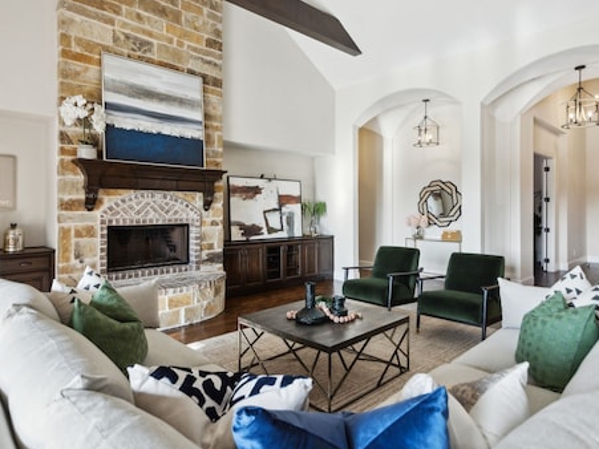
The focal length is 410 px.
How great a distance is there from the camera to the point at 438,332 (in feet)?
13.3

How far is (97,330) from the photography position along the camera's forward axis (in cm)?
185

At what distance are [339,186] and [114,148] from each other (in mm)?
3718

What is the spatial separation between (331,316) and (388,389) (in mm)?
615

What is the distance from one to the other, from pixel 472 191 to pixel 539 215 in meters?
3.51

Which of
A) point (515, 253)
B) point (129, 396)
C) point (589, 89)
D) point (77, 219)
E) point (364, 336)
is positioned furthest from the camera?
point (589, 89)

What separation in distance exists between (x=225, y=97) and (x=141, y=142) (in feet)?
4.82

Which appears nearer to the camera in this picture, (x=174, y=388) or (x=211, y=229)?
(x=174, y=388)

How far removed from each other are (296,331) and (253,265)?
338cm

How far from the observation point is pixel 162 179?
4612 mm

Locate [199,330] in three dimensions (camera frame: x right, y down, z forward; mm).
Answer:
(-1021, 1082, 4329)

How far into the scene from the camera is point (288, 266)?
6.54m

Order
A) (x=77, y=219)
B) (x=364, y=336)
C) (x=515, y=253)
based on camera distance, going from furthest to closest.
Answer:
(x=515, y=253), (x=77, y=219), (x=364, y=336)

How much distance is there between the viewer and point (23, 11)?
3898 millimetres

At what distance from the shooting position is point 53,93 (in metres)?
4.07

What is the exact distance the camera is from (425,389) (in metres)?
1.02

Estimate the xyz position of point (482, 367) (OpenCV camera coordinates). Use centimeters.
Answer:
(95, 73, 214)

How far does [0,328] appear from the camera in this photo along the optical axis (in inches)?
65.0

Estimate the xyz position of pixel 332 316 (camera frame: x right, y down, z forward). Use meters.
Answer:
(0.23, 0.64, 2.90)

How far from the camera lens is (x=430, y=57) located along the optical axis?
5.55 metres

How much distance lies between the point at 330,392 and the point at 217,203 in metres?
3.28

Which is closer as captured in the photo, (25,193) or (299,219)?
(25,193)
